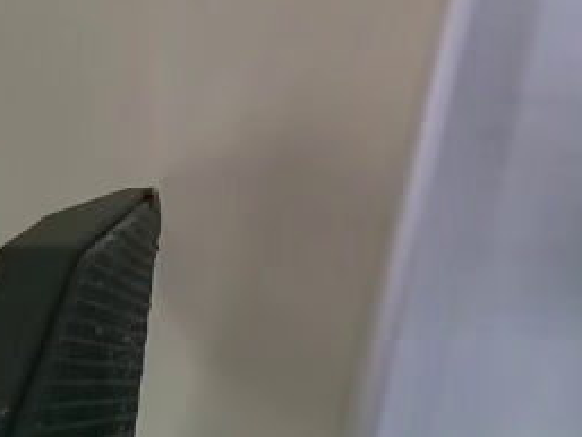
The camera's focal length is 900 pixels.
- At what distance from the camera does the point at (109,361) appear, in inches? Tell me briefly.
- The camera sees the point at (109,361) at a depth of 3.2 inches.
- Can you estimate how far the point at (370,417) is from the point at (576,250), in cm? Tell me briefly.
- The 3D distance between the point at (576,250) and the point at (370,417) comes to 3.1 centimetres.
